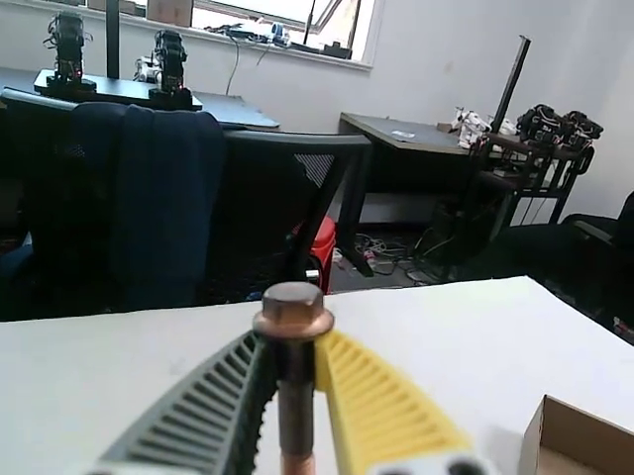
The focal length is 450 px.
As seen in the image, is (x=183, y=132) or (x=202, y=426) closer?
(x=202, y=426)

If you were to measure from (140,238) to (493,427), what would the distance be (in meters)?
0.53

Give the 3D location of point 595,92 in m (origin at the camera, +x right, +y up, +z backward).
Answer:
(1.524, 0.813, -2.462)

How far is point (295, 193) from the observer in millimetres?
847

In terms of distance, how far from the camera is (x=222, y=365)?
3.90 inches

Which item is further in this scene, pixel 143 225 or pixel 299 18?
pixel 299 18

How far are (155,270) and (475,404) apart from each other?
0.48m

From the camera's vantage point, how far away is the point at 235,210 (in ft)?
2.56

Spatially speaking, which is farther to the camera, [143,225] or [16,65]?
[16,65]

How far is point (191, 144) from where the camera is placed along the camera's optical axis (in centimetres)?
63.9

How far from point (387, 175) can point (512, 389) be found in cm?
197.9

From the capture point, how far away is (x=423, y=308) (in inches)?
26.75

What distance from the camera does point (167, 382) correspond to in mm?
450

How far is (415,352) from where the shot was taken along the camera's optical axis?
579 mm

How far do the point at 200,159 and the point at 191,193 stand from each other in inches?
2.01

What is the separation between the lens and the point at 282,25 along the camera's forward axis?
2192mm

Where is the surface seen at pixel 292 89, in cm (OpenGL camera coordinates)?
(-13.6, 79.1, -235.0)
